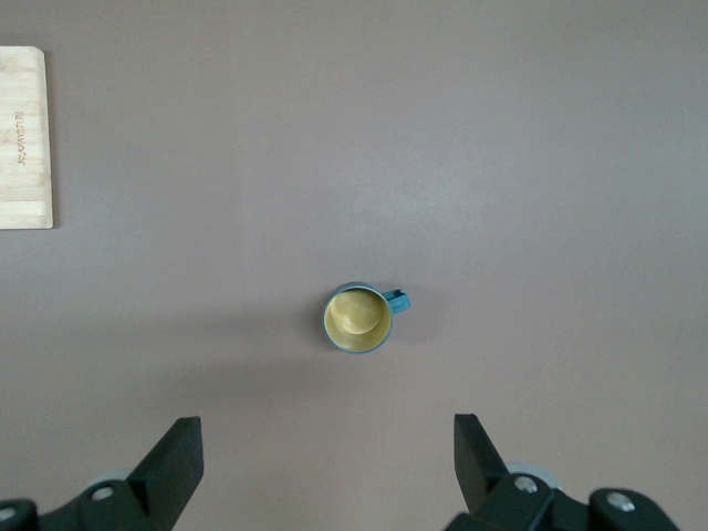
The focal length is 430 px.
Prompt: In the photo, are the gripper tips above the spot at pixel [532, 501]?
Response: Yes.

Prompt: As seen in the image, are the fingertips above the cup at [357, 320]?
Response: No.

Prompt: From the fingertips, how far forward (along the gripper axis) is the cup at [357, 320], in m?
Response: Approx. 0.42m.

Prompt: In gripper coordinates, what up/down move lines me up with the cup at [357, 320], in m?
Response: Down 0.06m.

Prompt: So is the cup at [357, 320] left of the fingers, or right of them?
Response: Right.

